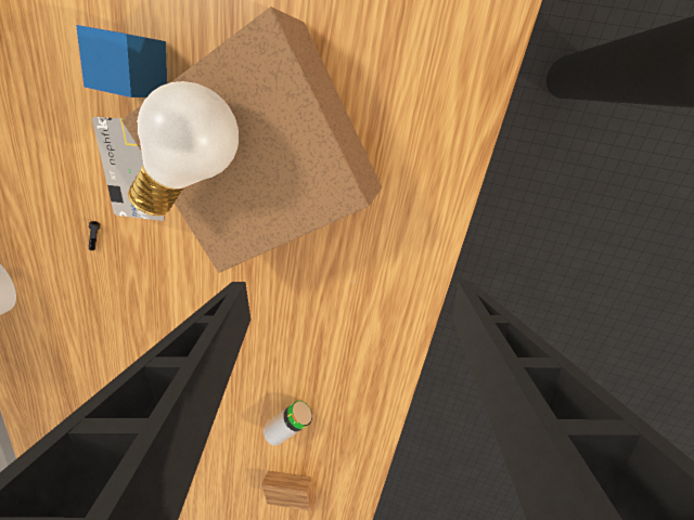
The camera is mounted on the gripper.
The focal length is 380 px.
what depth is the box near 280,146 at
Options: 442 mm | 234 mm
234 mm
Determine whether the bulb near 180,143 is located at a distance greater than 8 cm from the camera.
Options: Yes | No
Yes
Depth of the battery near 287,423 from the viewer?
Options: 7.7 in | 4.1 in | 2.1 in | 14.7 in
14.7 in
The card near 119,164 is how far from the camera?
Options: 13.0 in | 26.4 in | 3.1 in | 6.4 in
13.0 in
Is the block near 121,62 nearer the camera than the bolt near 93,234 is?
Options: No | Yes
Yes
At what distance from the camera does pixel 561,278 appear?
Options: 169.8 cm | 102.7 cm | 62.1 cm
102.7 cm
